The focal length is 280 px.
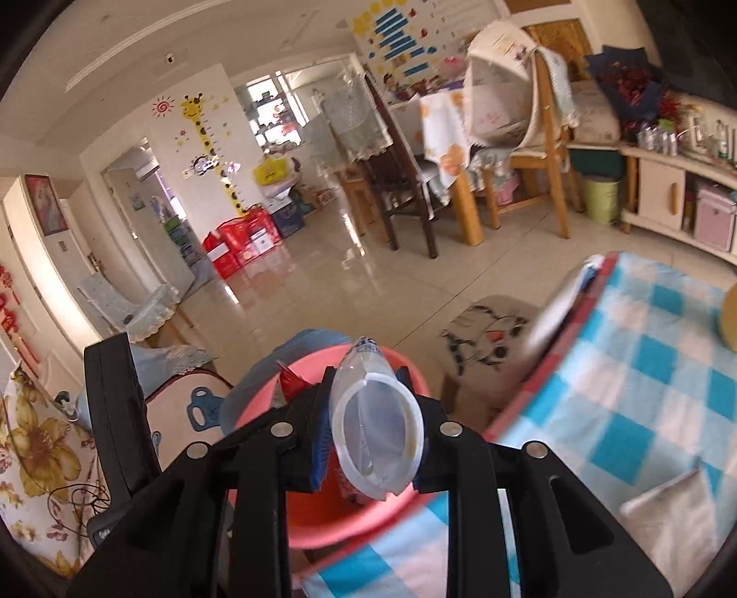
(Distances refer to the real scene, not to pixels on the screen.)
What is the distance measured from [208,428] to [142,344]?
1773mm

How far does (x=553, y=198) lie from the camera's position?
104.9 cm

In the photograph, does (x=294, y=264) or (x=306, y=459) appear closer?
(x=306, y=459)

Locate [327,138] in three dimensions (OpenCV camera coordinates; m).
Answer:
(-0.251, -0.955, 1.419)

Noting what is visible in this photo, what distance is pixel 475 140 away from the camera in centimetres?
109.5

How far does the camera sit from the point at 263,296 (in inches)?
76.67

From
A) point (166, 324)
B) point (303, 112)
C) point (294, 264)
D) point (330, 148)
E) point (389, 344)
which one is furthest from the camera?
point (303, 112)

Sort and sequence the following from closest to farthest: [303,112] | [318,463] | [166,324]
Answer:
[318,463] → [166,324] → [303,112]

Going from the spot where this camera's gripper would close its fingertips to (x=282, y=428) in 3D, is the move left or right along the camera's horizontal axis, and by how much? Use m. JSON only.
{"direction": "left", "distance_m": 0.026}

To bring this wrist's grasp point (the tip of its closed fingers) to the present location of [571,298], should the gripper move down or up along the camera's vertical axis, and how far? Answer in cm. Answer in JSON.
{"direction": "up", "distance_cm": 4.4}

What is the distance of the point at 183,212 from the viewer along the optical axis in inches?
97.02

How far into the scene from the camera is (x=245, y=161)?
2.66m

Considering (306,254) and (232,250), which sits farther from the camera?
(232,250)

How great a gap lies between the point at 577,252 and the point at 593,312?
102.9 cm

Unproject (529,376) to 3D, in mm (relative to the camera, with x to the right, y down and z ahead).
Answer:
(184, 84, 286)

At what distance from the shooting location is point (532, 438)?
197 mm

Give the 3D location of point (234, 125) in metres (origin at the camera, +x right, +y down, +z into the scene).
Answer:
(-1.528, -2.003, 2.435)

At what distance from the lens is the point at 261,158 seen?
2.75 meters

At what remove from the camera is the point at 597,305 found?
0.27 m

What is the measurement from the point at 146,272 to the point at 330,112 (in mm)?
2752

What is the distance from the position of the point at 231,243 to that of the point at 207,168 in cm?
94.2

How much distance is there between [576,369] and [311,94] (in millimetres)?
4993

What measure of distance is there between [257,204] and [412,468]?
129.90 inches

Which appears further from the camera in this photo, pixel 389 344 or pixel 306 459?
pixel 389 344

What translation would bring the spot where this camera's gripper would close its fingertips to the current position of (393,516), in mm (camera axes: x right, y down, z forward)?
(18, 139, 57)

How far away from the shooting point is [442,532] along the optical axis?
0.537ft

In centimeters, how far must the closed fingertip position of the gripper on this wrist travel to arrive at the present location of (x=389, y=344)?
95.2
